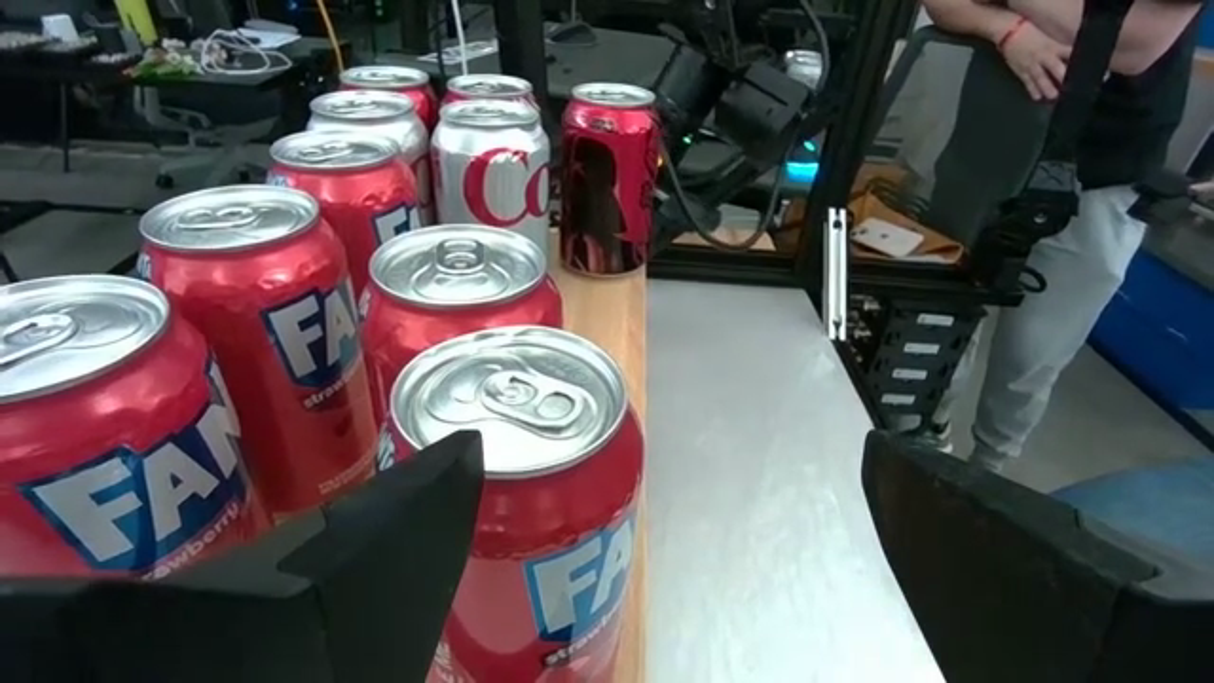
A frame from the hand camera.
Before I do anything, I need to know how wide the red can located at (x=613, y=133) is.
6.1 centimeters
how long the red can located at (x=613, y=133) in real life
12.4 centimeters
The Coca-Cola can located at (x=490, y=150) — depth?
32.0 centimeters
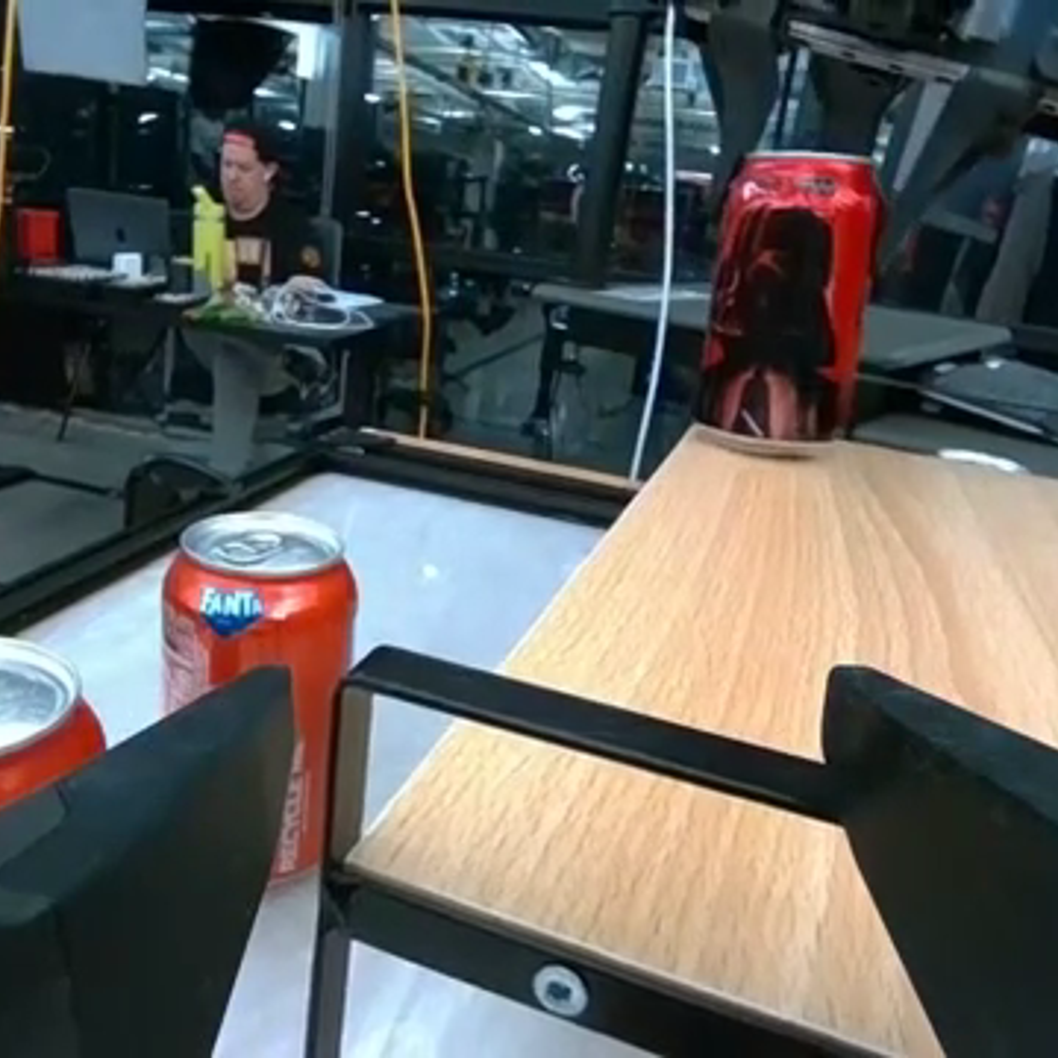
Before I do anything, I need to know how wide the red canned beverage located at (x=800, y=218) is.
6.2 centimeters
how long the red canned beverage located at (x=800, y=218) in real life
11.9 centimeters
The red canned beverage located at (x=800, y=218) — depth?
38.0 centimeters
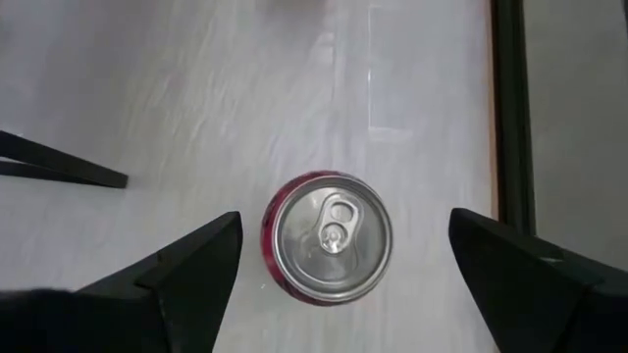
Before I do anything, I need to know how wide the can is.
6.3 centimeters
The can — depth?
15.4 centimeters
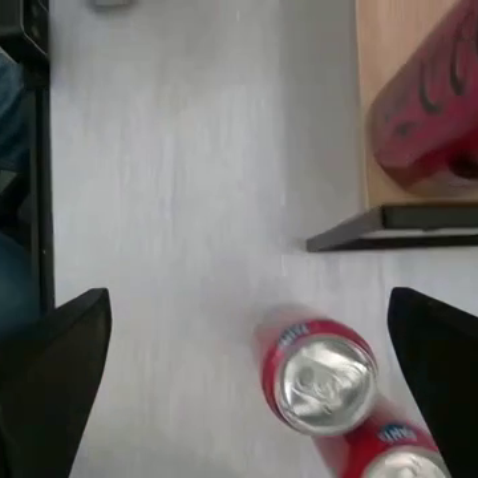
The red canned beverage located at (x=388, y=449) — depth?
22.0 centimeters
